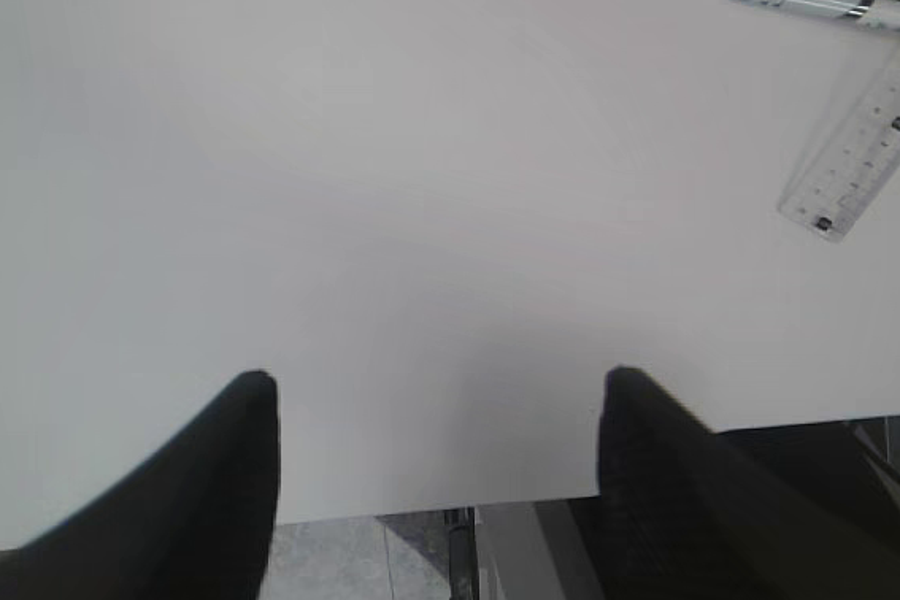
Tell me the sideways offset of the ruler at <865, 150> relative to the end effector.
Answer:
right: 7.2 inches
Suppose you drive the end effector forward by 5 inches. Would you still come up short of the ruler at <865, 150>? Write 1 for yes and 0 for no.
Answer:
1
